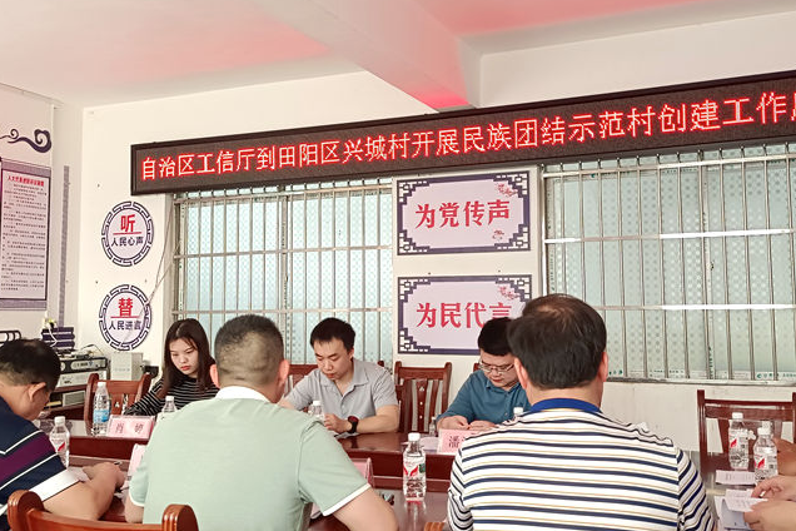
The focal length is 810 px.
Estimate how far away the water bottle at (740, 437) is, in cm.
267.4
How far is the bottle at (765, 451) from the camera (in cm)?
235.2
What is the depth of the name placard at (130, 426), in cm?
349.3
